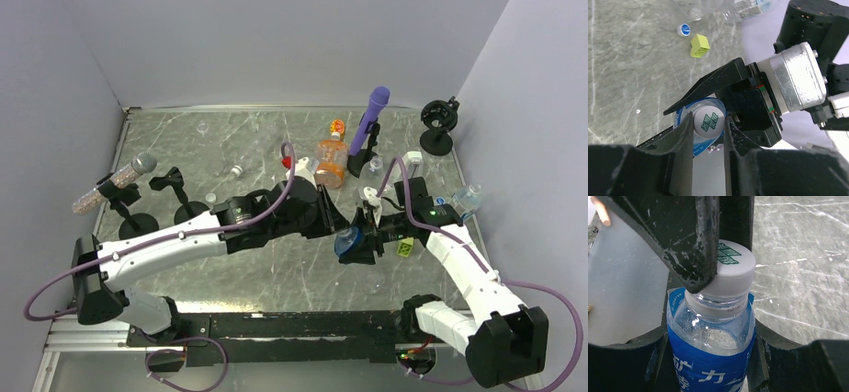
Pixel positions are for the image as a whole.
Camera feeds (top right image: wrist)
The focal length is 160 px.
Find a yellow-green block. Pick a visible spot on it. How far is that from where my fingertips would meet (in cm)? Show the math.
Where the fingertips would meet: at (711, 118), depth ≈ 14.9 cm
Yellow-green block: at (699, 44), depth ≈ 40.3 cm
Forward = object depth − fingertip depth = 40.3 − 14.9 = 25.4 cm
Right of the fingertips ≈ -4.1 cm
Down from the fingertips ≈ -15.6 cm
Distance = √(forward² + right² + down²) = √(25.4² + (-4.1)² + (-15.6)²) = 30.1 cm
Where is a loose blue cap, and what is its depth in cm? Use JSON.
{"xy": [683, 29], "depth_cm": 39.3}
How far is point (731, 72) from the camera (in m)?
0.152
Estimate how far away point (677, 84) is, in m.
0.411
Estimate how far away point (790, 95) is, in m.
0.106
